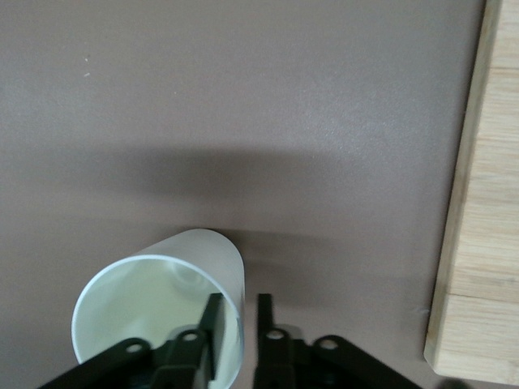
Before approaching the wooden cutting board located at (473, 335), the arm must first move 14.7 centimetres to the right and 3.4 centimetres down.
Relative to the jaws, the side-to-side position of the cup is 5.6 centimetres to the left.
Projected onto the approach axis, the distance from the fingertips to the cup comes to 2.4 centimetres.
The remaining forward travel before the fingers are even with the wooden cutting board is 3.0 centimetres.
